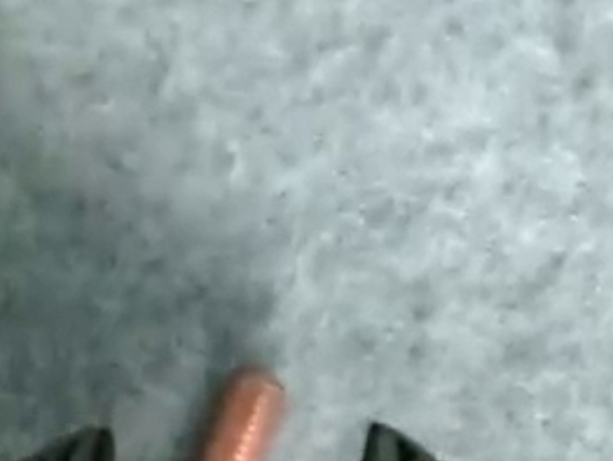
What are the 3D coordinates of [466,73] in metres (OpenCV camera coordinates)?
(0.025, -0.024, 0.170)

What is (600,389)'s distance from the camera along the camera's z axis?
0.535ft

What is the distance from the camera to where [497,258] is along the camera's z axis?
0.164 metres

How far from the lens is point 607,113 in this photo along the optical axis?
17.4cm

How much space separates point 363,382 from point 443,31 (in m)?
0.057

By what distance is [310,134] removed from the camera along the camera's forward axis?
0.162 m

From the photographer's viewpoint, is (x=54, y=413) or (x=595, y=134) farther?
(x=595, y=134)

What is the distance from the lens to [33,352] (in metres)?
0.146

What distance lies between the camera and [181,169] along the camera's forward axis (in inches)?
6.15

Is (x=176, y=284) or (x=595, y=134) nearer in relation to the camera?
(x=176, y=284)

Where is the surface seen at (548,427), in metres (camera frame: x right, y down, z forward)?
(0.035, 0.029, 0.160)

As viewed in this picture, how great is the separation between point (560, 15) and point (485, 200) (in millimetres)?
34

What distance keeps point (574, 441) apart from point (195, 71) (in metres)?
0.079

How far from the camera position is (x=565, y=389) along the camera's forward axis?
0.162 meters

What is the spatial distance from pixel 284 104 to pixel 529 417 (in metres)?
0.059

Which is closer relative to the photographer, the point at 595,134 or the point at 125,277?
the point at 125,277

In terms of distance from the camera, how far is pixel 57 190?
5.96 inches

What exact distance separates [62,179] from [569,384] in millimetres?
81

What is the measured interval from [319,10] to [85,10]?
3.6 centimetres

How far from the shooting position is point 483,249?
0.164 meters

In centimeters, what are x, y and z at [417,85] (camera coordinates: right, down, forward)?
(1.7, -2.2, 16.8)
